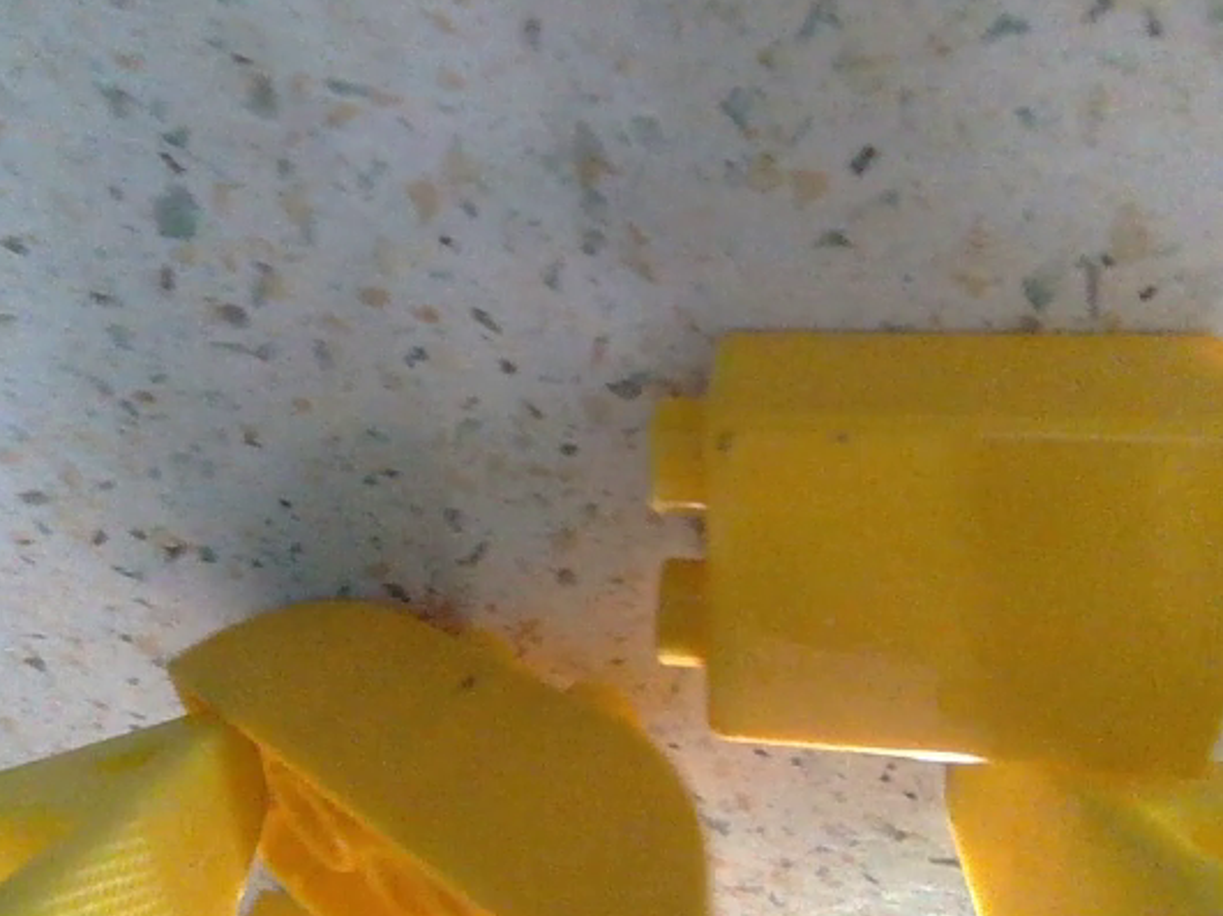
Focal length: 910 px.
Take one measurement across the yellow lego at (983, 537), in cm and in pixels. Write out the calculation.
Physical size: about 3.4 cm
Opposite edges: (982, 759), (984, 336)
Size in pixels = sqrt((984 - 982)^2 + (759 - 336)^2) = 423 px
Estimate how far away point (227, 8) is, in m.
0.070
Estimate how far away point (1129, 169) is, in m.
0.064
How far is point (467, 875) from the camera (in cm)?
7.3
